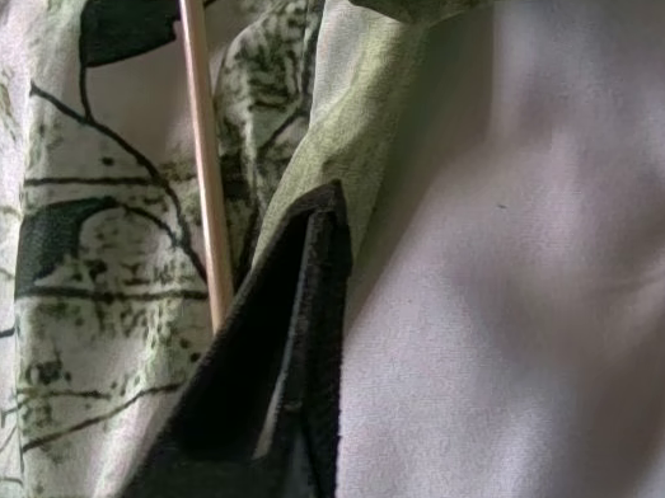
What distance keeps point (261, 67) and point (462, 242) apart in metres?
0.054

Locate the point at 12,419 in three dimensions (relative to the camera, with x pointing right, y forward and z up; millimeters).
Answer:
(-66, 185, -36)

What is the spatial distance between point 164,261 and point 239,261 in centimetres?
1.4

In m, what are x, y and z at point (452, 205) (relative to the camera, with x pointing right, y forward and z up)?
(0.018, 0.118, 0.006)

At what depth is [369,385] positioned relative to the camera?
0.124 m

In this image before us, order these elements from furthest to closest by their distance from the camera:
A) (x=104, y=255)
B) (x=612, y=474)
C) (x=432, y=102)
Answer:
(x=104, y=255), (x=432, y=102), (x=612, y=474)

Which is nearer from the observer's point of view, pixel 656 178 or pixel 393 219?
pixel 656 178

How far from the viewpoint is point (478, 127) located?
117 millimetres

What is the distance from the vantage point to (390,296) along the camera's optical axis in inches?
4.87

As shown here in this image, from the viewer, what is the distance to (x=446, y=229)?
0.118m

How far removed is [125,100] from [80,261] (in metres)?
0.031

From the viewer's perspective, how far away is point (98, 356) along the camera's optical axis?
6.14 inches

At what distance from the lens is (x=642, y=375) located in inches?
3.83

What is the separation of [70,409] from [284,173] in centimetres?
6.0

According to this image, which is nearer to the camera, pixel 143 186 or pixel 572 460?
pixel 572 460

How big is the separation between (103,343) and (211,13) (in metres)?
0.063

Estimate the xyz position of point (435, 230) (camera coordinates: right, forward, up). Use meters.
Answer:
(0.015, 0.120, 0.003)

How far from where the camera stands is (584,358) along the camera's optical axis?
102mm

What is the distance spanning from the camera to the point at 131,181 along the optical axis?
0.518 feet

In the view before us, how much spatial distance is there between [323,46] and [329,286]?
0.057 meters

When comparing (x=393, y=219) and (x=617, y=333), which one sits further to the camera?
(x=393, y=219)

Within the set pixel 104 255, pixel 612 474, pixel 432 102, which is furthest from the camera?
pixel 104 255

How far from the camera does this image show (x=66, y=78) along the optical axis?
0.169 metres
